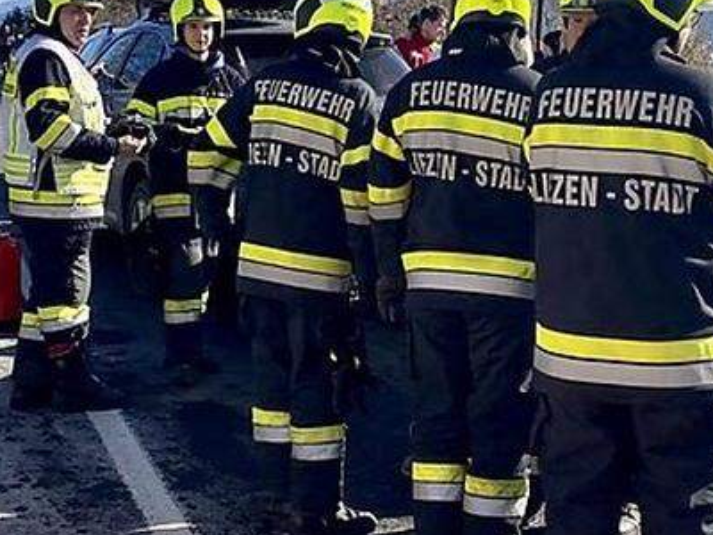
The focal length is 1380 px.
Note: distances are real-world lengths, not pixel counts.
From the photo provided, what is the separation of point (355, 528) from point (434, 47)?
5.10 m

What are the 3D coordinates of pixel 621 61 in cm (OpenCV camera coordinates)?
(69, -54, 357)

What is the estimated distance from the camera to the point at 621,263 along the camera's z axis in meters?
3.51

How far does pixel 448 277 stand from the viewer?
426 cm

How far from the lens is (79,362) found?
6.35 metres

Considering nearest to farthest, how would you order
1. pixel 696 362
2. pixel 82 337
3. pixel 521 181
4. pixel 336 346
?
pixel 696 362 → pixel 521 181 → pixel 336 346 → pixel 82 337

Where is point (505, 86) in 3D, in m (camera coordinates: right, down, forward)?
(0.46, -0.56, 4.19)

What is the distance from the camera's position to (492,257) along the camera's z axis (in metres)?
4.19

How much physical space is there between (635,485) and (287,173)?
1.85 metres

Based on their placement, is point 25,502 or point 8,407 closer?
point 25,502

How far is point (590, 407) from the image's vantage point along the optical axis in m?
3.58

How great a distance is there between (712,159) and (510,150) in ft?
2.77

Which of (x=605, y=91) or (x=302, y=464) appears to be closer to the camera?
(x=605, y=91)

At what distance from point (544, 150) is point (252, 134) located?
170cm

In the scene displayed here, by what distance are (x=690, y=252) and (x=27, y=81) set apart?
11.7 feet

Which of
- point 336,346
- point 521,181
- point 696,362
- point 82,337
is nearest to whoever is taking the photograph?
point 696,362

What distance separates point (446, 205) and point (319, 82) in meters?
0.93

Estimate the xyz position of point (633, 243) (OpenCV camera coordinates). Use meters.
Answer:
(0.71, -0.06, 3.50)

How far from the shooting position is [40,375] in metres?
6.31

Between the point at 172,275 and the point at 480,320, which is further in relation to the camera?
the point at 172,275

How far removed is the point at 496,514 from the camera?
4300mm

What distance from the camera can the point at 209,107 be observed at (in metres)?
6.94

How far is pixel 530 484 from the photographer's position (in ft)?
16.9
